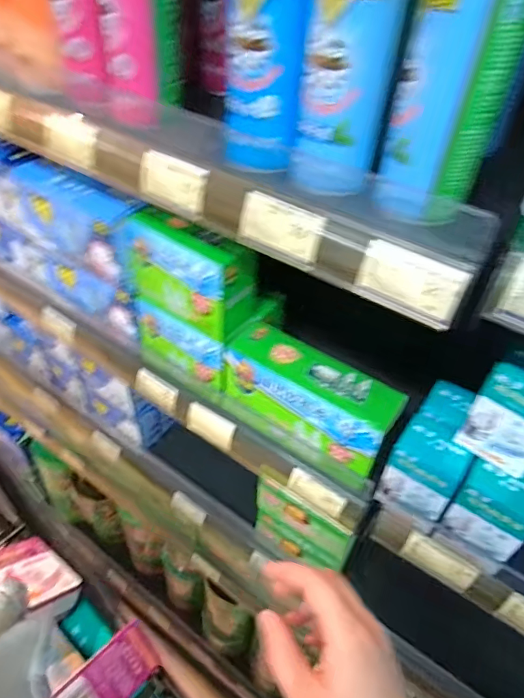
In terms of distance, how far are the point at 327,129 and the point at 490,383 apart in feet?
0.759

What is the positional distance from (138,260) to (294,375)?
219 mm

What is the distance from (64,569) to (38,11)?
0.619 meters

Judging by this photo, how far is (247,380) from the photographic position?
20.57 inches

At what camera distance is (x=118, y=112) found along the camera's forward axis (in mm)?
415

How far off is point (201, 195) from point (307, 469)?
316mm

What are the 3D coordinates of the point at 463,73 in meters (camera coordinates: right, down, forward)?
(0.111, -0.152, 0.262)

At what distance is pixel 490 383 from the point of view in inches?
14.96

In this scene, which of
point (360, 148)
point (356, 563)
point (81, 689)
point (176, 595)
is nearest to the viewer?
point (360, 148)

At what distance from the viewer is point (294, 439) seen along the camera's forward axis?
1.719ft

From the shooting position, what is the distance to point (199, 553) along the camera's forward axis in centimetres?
94.8

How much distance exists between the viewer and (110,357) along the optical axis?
71.6 centimetres

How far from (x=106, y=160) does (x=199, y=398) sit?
292 millimetres

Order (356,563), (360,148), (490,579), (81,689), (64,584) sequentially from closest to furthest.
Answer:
1. (360,148)
2. (81,689)
3. (490,579)
4. (64,584)
5. (356,563)

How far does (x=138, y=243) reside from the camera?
0.517m

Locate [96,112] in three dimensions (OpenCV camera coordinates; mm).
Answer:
(-152, -218, 439)

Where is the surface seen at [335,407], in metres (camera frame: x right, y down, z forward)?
(0.074, 0.058, 0.477)

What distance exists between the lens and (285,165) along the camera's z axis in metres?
0.358

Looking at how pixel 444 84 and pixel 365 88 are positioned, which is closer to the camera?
pixel 444 84

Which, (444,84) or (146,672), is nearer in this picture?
(444,84)

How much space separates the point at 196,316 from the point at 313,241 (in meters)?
0.202

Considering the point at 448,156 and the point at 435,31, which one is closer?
the point at 435,31

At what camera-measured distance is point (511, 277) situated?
280 millimetres
